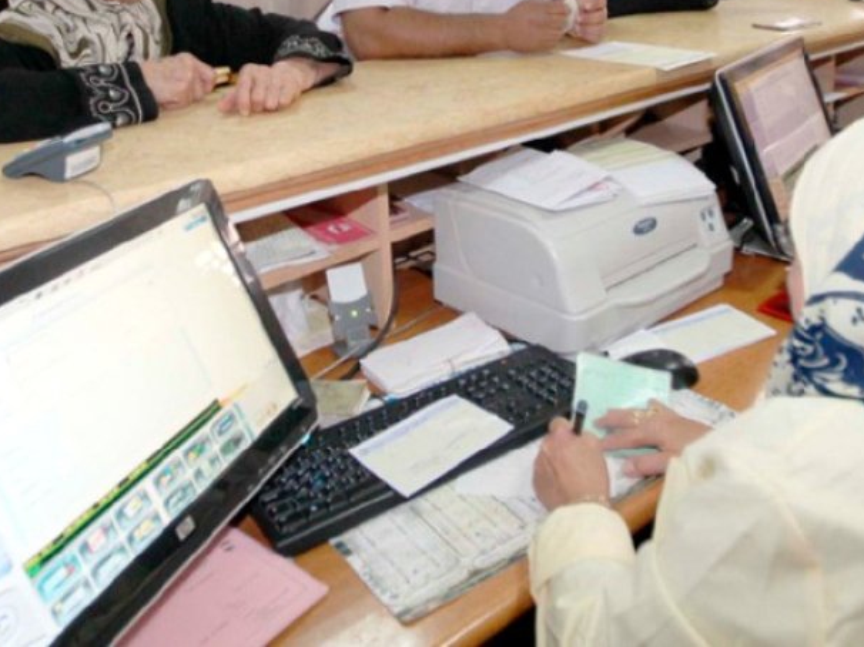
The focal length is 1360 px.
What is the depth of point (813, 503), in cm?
111.1
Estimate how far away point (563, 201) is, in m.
1.85
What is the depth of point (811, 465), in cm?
112.4
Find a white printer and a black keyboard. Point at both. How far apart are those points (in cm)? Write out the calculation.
White printer: pixel (576, 264), depth ≈ 181.4 cm
Black keyboard: pixel (360, 492), depth ≈ 153.4 cm
Offset in the image plane ≈ 36.3 cm
Depth offset = 181.4 - 153.4 = 28.0 cm
Straight-line distance = √(offset in the image plane² + depth offset²) = √(36.3² + 28.0²) = 45.8 cm
